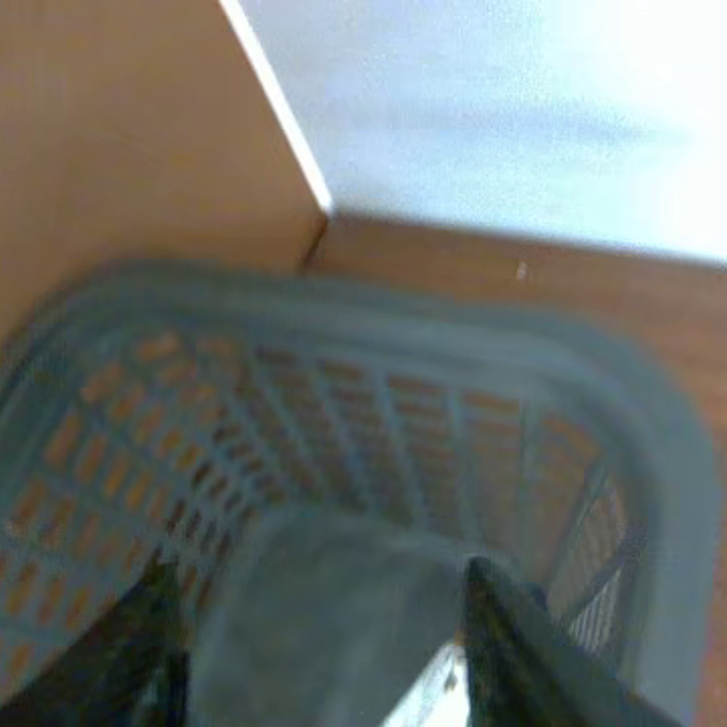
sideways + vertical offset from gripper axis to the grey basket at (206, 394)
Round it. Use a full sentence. In the gripper frame, pointing the fingers straight at the grey basket at (206, 394) calls for a shift of 7 cm to the left and 12 cm down.
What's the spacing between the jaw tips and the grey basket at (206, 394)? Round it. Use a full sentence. Measured from the fingertips, the grey basket is 30 cm away.
